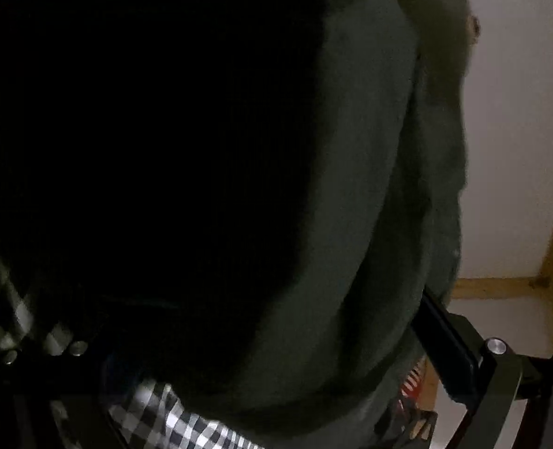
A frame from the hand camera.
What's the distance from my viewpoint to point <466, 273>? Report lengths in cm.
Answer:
It's roughly 135.1 centimeters from the lens.
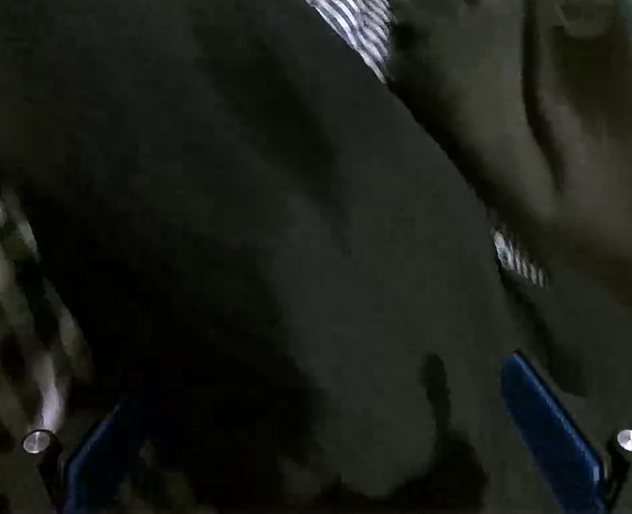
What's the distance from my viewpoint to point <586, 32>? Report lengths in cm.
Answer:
It's roughly 25.9 centimeters from the lens.
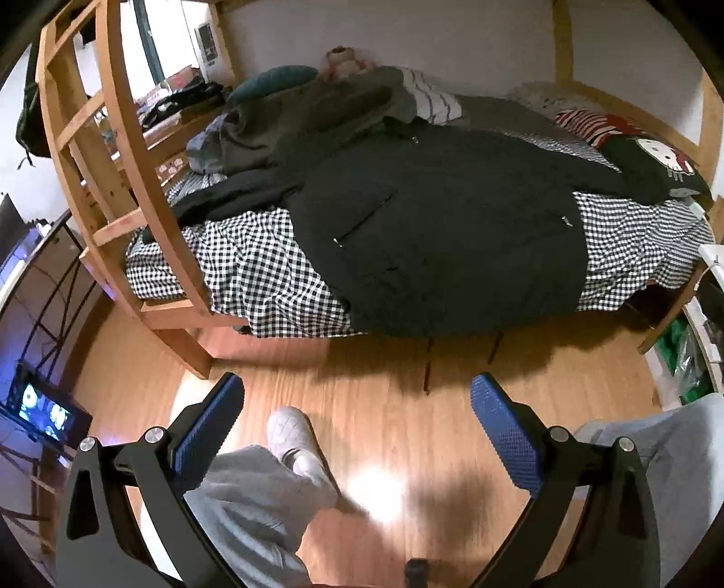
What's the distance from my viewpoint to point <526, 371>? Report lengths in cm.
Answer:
It's roughly 70.1 centimeters from the lens.
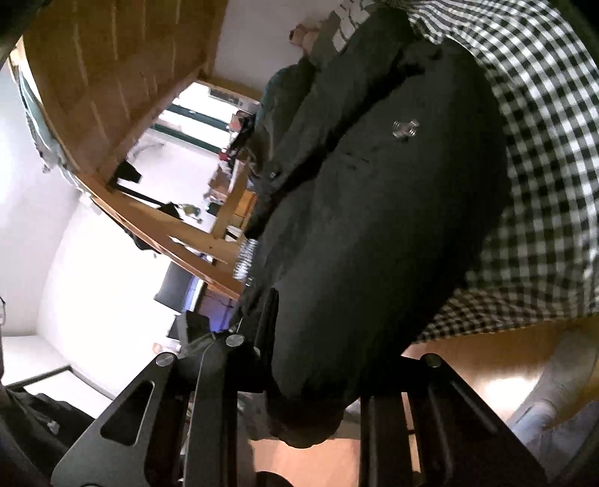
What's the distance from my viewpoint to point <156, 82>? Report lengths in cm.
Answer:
It's roughly 82.6 centimeters from the lens.
